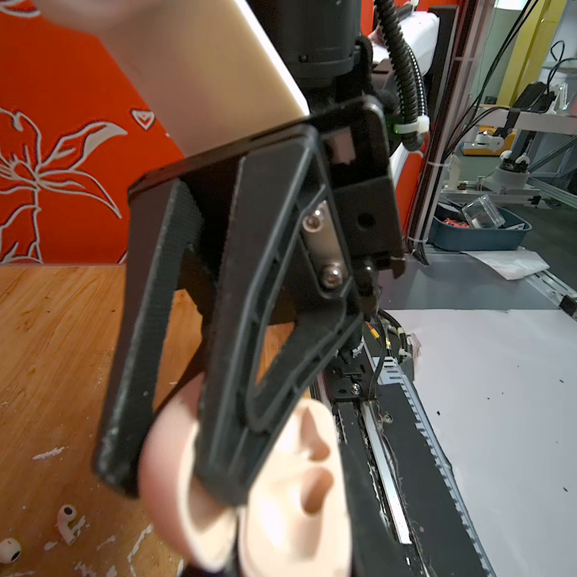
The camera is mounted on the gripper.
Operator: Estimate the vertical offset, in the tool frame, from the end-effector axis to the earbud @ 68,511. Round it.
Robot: Shift 23 cm down.
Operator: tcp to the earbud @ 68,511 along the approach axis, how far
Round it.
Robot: Approximately 11 cm.
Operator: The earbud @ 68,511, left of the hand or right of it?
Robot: Left, as far as I can tell.
